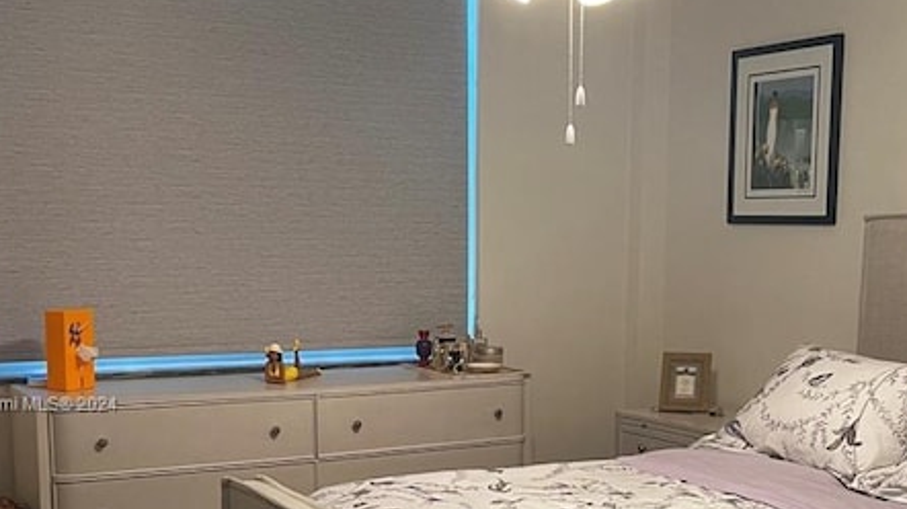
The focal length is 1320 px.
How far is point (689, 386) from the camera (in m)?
4.969
